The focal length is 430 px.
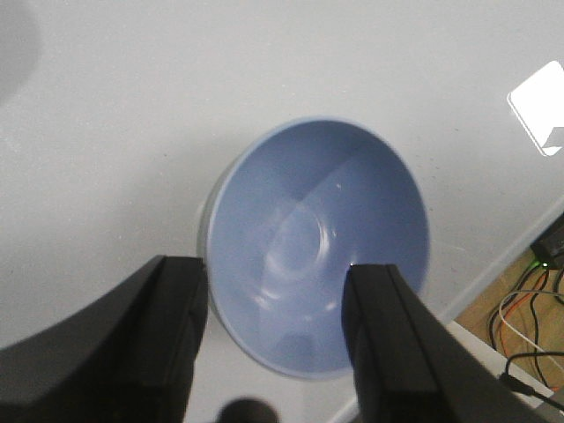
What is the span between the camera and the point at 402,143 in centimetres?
31.6

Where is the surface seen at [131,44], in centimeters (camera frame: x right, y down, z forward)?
(-9.5, -9.3, 27.4)

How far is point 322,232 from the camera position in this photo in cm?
27.8

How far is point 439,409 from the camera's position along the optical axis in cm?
7.0

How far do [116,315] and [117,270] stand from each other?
19.0cm

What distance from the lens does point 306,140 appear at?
237 millimetres

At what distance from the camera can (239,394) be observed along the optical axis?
27.1 cm

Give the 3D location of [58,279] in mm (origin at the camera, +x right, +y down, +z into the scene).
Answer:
(-129, 51, 252)

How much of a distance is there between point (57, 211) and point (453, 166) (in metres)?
0.270

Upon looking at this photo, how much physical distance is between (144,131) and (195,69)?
2.08 inches

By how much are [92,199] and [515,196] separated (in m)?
0.302

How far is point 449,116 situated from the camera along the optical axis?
1.075 feet

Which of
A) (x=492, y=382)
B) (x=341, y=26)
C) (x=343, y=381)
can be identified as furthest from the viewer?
(x=341, y=26)

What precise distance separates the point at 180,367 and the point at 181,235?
0.191 meters

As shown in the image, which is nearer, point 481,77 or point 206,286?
point 206,286

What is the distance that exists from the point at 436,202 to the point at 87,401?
288 mm

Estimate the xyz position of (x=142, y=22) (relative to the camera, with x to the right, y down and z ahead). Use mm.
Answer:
(-89, -107, 276)

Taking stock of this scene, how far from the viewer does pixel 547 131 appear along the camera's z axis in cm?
34.9

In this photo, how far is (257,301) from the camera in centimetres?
24.9

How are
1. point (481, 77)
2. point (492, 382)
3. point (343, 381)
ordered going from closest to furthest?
point (492, 382), point (343, 381), point (481, 77)

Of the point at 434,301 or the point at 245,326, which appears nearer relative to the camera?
the point at 245,326

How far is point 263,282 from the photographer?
26.1 centimetres
